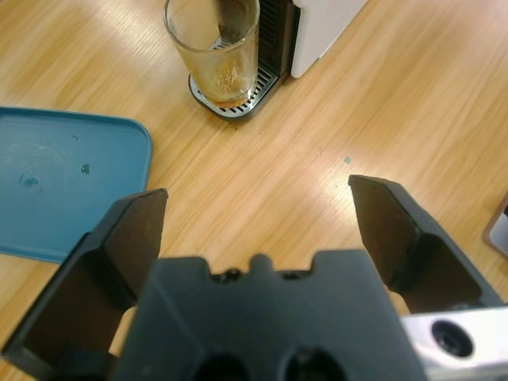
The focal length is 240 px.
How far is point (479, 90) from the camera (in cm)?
27.8
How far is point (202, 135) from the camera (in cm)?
27.8
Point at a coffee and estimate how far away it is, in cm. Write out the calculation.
Pixel: (226, 79)
Edge pixels: (179, 54), (258, 54)
Size in pixels = 258 - 179 = 79 px
True size ≈ 6.5 cm
Depth = focal length · true size / size in pixels = 240 · 6.5 / 79 = 19.7 cm
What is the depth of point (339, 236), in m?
0.262
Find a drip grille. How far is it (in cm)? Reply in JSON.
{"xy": [263, 82], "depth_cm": 25.7}
